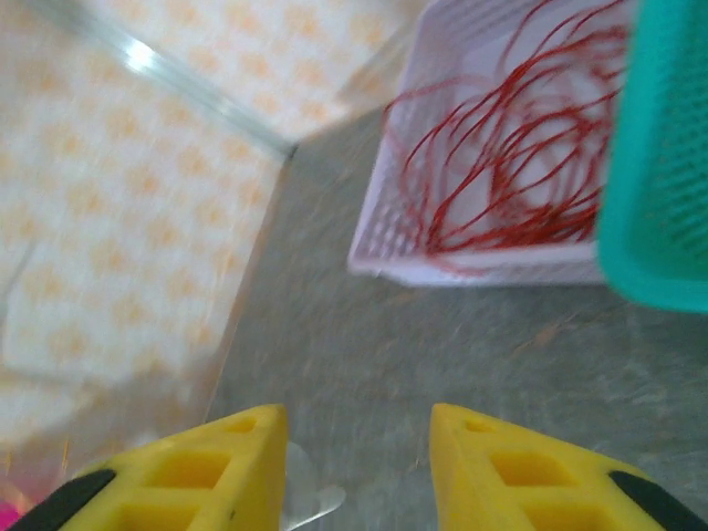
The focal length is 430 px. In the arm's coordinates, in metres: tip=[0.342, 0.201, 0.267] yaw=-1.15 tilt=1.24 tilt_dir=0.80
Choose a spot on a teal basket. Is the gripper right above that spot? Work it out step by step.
Teal basket: pixel (653, 237)
Spot straight below the gripper: (699, 510)
Gap right in the image ≈ 0.047 m, ignoring height (the point only appears left of the landing spot because of the viewpoint)
Gap up in the image ≈ 0.113 m
Image right, in the arm's axes = (cos(yaw), sin(yaw)) = (cos(-1.15), sin(-1.15)) = (0.408, -0.913)
Image up, in the arm's axes = (-sin(yaw), cos(yaw)) = (0.913, 0.408)
Move = gap right · image right + gap up · image up = 0.047 · (0.408, -0.913) + 0.113 · (0.913, 0.408) = (0.122, 0.003) m
New position = tip + move = (0.342, 0.201) + (0.122, 0.003) = (0.464, 0.204) m
Length of the move = √(0.122² + 0.003²) = 0.122 m
Lined up (within 0.02 m)? 0.122 ≥ 0.02, so no
